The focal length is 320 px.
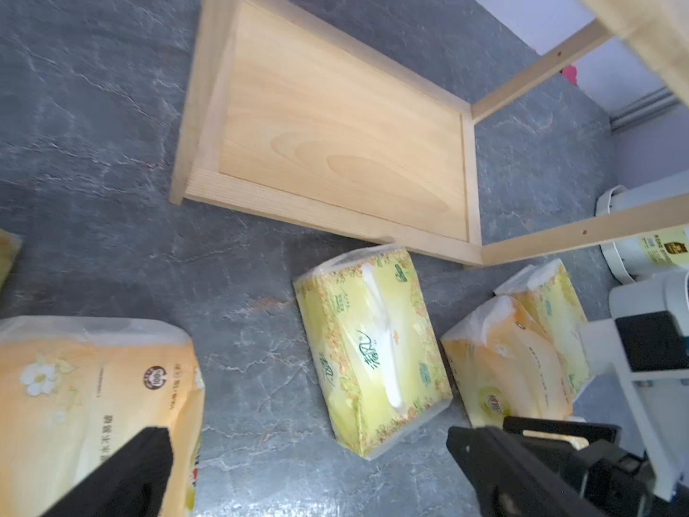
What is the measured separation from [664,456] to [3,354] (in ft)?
1.087

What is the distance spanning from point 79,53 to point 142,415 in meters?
0.221

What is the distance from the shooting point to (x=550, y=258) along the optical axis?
469 mm

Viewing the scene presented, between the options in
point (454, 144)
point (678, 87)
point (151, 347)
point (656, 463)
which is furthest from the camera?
point (454, 144)

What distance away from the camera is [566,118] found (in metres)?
0.585

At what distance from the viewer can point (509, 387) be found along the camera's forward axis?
30.2cm

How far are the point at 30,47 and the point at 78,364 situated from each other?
0.190 meters

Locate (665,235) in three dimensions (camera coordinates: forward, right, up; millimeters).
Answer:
(515, 464, 31)

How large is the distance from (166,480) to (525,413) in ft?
1.005

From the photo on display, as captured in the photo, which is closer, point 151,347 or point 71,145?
point 151,347

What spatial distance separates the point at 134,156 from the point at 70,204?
49 mm

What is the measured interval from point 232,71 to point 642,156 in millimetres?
824

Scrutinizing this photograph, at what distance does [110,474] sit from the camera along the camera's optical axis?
0.071 m

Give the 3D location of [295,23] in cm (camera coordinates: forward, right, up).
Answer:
(27.3, -4.3, 18.7)

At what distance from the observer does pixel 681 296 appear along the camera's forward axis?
1.539 ft

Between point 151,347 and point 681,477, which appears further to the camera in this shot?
point 681,477

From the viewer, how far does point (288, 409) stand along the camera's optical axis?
0.772 ft

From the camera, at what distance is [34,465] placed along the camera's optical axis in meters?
0.131

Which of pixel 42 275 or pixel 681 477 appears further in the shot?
pixel 681 477

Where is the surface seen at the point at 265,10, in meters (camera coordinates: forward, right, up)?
(0.258, -0.065, 0.189)

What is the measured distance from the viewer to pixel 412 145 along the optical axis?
0.327 metres

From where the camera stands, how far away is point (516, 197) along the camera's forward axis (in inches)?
17.88

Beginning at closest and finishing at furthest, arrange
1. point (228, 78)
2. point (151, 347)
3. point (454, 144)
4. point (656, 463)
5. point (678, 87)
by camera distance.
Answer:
point (678, 87) < point (151, 347) < point (656, 463) < point (228, 78) < point (454, 144)
